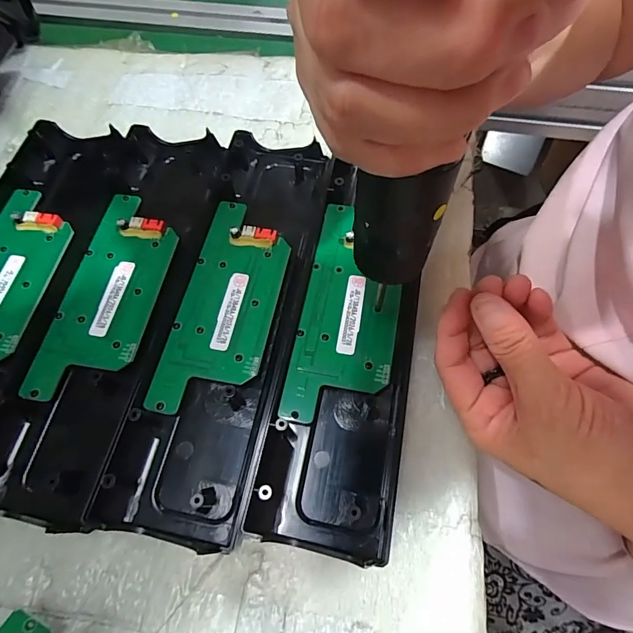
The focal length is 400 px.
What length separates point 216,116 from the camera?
0.308 meters

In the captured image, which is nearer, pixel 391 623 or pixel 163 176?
pixel 391 623

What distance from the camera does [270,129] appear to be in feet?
0.996

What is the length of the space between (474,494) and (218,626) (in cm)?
13.4

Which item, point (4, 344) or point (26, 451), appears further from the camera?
point (4, 344)

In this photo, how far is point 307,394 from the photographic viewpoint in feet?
0.688

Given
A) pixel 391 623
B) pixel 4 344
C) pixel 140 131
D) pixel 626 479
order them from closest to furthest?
pixel 626 479
pixel 391 623
pixel 4 344
pixel 140 131

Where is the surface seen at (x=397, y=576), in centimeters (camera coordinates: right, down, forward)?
(3.7, 11.9, 18.2)

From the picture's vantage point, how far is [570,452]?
0.154 meters

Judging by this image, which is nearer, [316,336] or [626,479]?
[626,479]

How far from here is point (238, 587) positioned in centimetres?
18.4

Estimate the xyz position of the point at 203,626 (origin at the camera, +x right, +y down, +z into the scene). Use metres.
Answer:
(-0.050, 0.138, 0.177)

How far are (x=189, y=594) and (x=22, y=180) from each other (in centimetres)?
28.3

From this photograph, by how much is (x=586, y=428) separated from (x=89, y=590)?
0.227m

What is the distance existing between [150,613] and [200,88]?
348mm

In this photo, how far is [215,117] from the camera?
0.307 metres

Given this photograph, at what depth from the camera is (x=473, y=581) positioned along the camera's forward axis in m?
0.184

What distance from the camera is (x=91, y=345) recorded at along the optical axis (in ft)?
0.730

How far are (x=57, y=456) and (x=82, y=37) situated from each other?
15.36 inches

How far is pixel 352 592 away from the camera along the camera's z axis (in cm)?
18.0

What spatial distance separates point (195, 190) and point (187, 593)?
23.7 cm

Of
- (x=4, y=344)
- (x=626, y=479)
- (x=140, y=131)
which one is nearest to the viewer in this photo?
(x=626, y=479)

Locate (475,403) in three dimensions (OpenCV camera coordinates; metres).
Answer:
(0.078, 0.043, 0.196)
